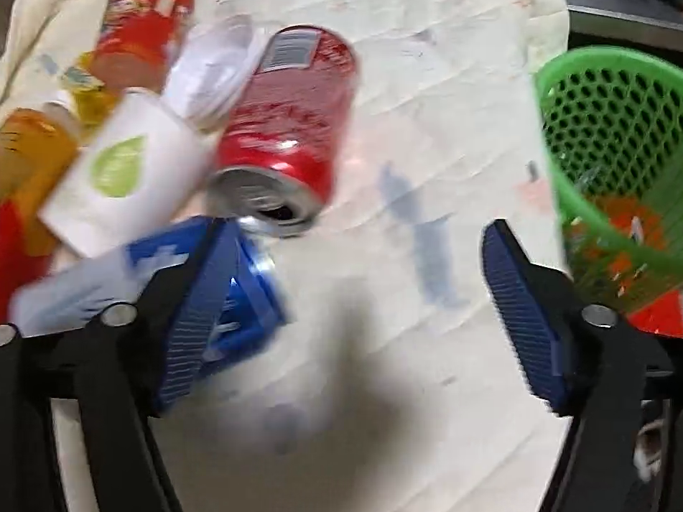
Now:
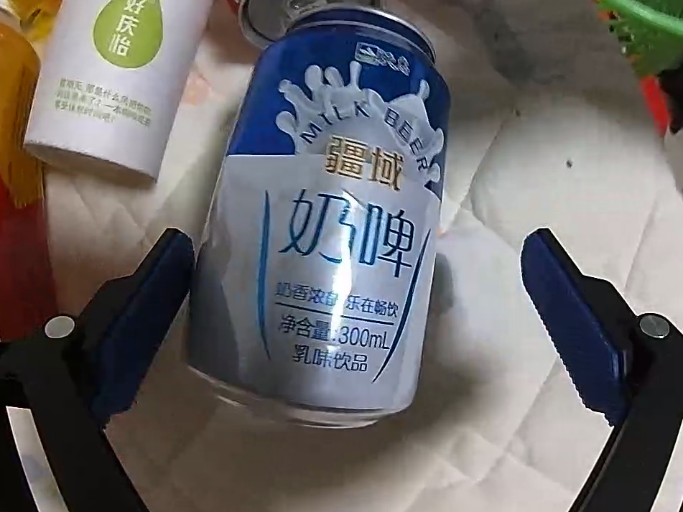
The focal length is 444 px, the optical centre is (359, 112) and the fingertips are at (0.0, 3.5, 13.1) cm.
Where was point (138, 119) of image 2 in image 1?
[108, 233]
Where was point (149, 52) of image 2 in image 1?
[129, 191]
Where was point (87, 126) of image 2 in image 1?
[76, 226]
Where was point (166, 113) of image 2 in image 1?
[131, 235]
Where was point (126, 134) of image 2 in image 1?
[97, 240]
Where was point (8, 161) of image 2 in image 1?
[32, 223]
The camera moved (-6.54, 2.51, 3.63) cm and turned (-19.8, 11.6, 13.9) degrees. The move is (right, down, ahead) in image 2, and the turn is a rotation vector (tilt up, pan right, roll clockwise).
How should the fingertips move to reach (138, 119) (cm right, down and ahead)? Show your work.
Match in image 1: (108, 233)
Lens distortion: too large to triangulate
Depth ≈ 12.9 cm
Right of the camera ≈ -7.0 cm
Down from the camera ≈ 0.2 cm
From the fingertips = (right, down, depth) − fingertips = (-7.0, 0.2, 12.9) − (0.0, 3.5, 13.1) = (-7.0, -3.3, -0.2) cm
Between the fingers? no
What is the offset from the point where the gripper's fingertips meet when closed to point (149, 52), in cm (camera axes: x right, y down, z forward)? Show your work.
Match in image 1: (129, 191)
Lens distortion: too large to triangulate
Depth ≈ 13.2 cm
Right of the camera ≈ -6.8 cm
Down from the camera ≈ -2.0 cm
From the fingertips = (right, down, depth) − fingertips = (-6.8, -2.0, 13.2) − (0.0, 3.5, 13.1) = (-6.8, -5.5, 0.1) cm
Between the fingers? no
